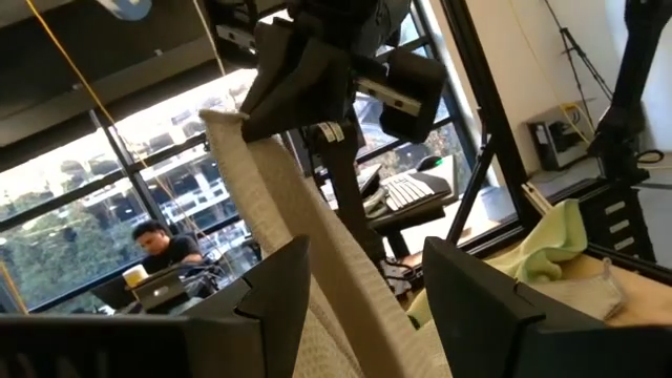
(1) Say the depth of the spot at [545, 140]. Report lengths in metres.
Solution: Approximately 3.23 metres.
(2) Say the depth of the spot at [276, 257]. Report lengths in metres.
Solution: Approximately 0.08 metres.
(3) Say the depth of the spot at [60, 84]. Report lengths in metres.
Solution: Approximately 2.94 metres.
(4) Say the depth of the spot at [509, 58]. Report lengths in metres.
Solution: Approximately 3.21 metres.
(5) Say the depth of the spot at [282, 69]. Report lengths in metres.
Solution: Approximately 0.23 metres.
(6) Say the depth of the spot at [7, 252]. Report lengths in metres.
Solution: Approximately 3.15 metres.
